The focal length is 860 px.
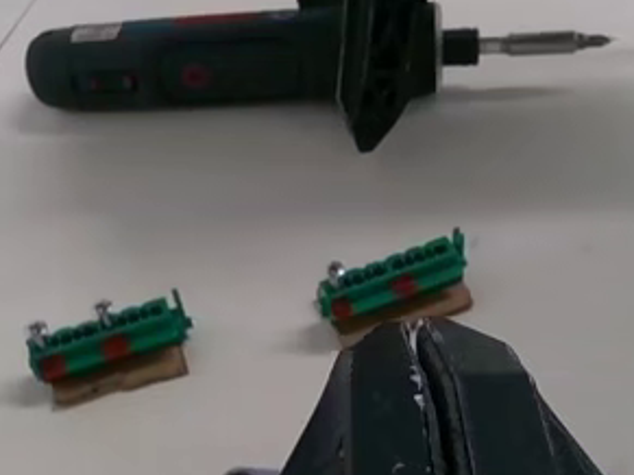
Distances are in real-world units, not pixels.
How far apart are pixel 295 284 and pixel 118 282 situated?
0.195 ft

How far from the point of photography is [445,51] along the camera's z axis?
33.6 centimetres

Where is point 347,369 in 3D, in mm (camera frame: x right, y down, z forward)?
(3, 12, 78)

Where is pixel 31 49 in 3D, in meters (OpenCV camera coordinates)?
(-0.115, -0.076, 0.350)

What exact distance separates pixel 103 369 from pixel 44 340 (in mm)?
19

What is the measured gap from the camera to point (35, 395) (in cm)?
25.4

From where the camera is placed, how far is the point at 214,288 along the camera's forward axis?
0.280 metres

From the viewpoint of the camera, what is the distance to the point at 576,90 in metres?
0.340

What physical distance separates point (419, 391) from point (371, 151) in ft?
0.821

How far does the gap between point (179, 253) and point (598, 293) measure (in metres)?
0.137

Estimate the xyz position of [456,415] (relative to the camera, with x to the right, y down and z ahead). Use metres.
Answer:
(0.012, 0.015, 0.071)

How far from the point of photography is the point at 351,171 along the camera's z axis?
1.030ft

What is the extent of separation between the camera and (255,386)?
0.248 m

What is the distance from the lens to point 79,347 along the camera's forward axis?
247 mm

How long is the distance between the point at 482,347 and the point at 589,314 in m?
0.186

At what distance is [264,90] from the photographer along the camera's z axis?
342 millimetres

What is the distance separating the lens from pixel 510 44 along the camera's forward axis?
1.143ft

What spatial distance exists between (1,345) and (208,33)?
0.463 feet
